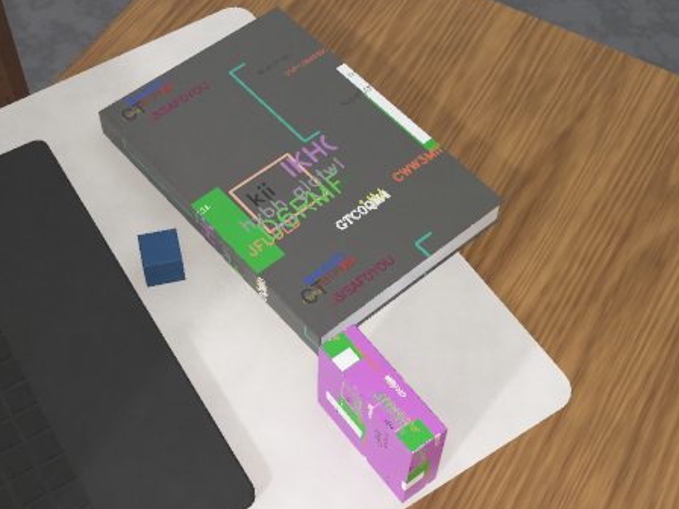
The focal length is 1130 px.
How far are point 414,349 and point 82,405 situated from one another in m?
0.21

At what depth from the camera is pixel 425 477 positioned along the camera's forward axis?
26.08 inches

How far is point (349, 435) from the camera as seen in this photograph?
687 mm

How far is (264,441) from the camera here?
69.0 centimetres

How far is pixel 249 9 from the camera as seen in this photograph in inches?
35.24

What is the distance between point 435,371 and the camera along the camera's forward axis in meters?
0.72

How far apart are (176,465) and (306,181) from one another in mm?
218

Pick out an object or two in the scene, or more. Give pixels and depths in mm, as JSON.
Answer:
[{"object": "cube", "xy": [161, 258], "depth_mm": 731}, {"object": "box", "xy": [379, 412], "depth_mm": 624}, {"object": "book", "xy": [300, 174], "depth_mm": 775}]

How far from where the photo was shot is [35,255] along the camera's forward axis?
746 millimetres

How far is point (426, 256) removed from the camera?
2.428ft

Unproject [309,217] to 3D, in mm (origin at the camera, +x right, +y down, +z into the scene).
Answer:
(-20, -25, 755)

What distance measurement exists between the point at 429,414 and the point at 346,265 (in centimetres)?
14.4

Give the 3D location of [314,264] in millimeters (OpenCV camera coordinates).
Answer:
(-16, 6, 734)

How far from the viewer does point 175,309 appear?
2.428 ft
